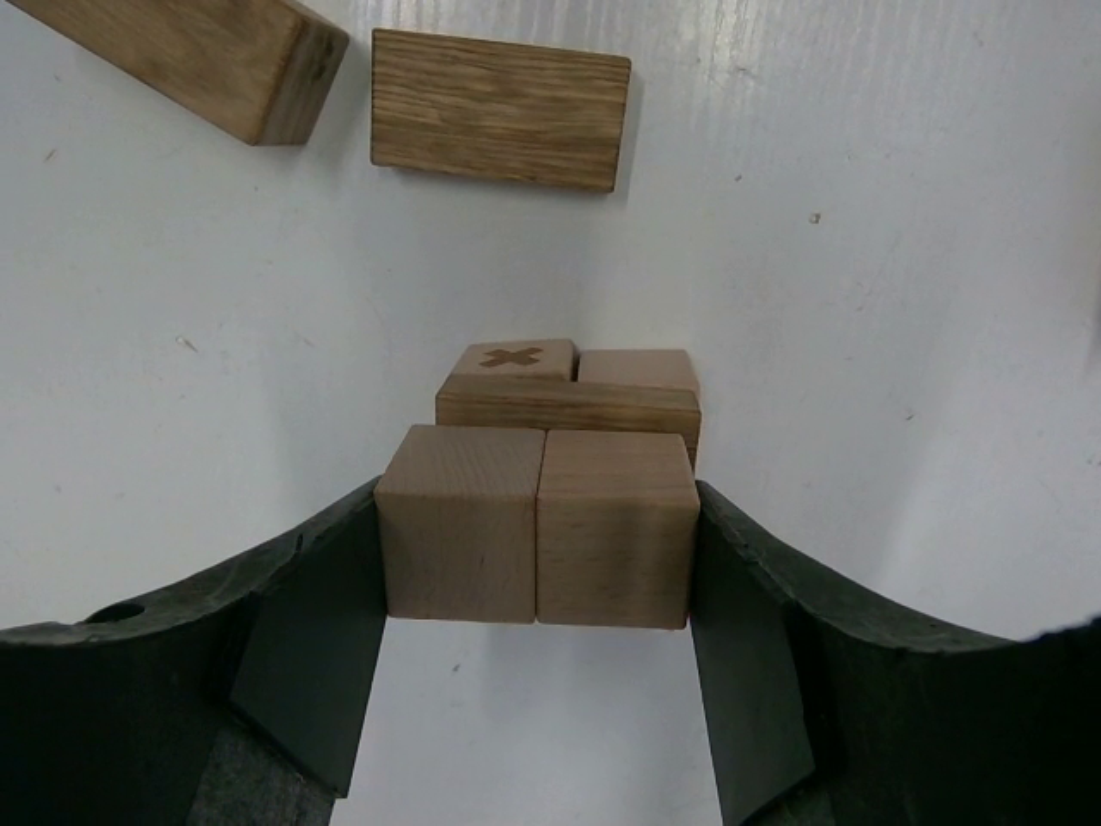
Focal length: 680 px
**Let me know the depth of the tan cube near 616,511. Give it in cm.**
Roughly 12.4 cm

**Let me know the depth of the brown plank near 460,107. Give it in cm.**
Roughly 15.6 cm

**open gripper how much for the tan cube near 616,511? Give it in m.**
Roughly 0.029 m

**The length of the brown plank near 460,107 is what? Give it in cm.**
Roughly 5.8 cm

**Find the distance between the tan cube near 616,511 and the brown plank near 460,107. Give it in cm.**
Roughly 10.0 cm

